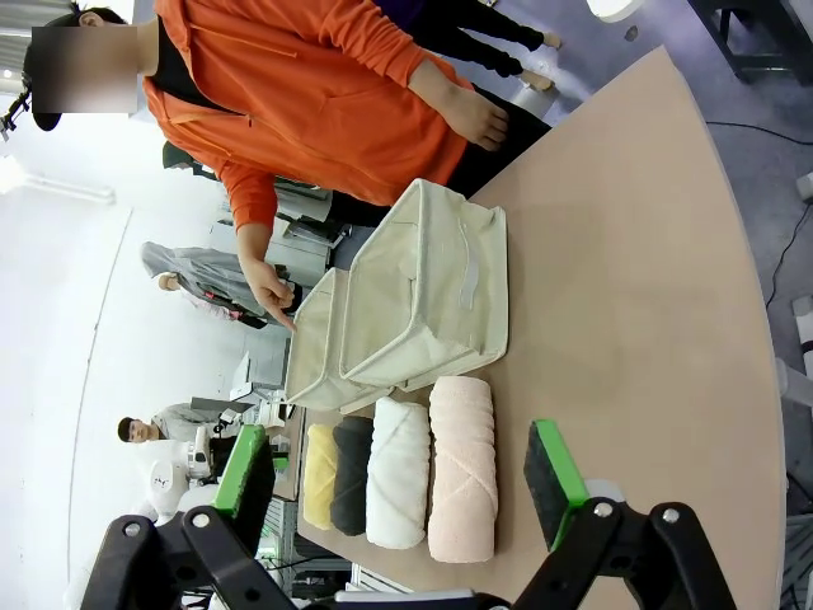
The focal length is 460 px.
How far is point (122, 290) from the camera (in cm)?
441.0
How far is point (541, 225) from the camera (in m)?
0.54
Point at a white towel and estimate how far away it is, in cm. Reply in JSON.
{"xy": [399, 454], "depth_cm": 62.5}
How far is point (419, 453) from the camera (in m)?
0.64
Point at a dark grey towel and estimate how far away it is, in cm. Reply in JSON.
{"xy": [353, 432], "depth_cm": 77.7}
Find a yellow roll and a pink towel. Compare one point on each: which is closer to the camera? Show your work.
Yellow roll: pixel (320, 463), depth ≈ 93.5 cm
Pink towel: pixel (461, 412), depth ≈ 51.9 cm
Depths: 51.9 < 93.5
Closer: pink towel
